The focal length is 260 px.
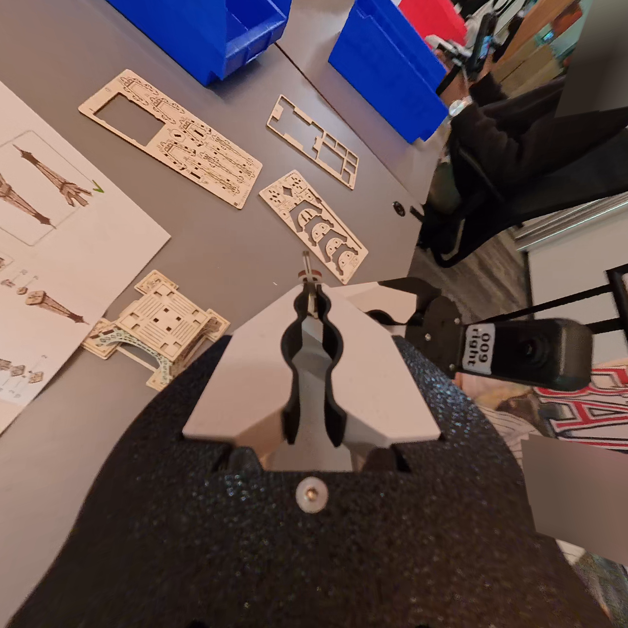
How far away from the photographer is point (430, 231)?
42.41 inches

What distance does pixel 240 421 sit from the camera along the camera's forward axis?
6.7cm

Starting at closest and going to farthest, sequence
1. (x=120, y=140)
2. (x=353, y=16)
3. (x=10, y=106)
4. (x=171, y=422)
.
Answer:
(x=171, y=422), (x=10, y=106), (x=120, y=140), (x=353, y=16)

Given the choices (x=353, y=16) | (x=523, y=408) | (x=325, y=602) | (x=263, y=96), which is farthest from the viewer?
(x=353, y=16)

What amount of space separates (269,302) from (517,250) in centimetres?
402.8

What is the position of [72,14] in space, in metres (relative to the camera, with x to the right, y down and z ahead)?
(-0.252, -0.313, 0.275)

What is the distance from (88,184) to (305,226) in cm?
23.2

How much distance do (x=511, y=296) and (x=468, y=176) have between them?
2335mm

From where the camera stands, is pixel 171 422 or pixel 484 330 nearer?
pixel 171 422

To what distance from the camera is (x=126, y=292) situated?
22.7 cm

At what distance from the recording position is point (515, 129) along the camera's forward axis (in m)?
0.84

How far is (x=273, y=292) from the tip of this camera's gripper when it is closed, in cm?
16.3

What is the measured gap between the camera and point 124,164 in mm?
259

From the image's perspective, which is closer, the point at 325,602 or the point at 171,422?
the point at 325,602

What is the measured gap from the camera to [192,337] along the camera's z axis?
211 mm

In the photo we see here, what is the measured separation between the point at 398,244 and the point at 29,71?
487 millimetres

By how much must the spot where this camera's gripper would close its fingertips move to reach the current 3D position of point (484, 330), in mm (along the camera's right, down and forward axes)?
(137, 28, 58)

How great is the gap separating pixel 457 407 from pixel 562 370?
132mm

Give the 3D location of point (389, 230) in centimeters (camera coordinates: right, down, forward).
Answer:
(13.7, -15.1, 47.9)

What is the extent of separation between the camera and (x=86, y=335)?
0.646ft

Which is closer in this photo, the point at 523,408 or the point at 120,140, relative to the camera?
the point at 120,140

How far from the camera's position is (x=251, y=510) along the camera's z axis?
48 mm

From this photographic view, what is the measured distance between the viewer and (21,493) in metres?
0.16

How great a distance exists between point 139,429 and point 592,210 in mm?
4211

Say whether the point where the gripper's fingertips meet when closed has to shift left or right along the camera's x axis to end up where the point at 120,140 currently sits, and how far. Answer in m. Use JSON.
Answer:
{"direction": "left", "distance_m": 0.194}

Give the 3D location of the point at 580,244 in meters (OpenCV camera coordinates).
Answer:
(2.792, -0.724, 2.757)

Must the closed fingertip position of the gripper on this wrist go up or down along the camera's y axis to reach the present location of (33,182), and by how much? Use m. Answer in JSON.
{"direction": "up", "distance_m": 0.078}
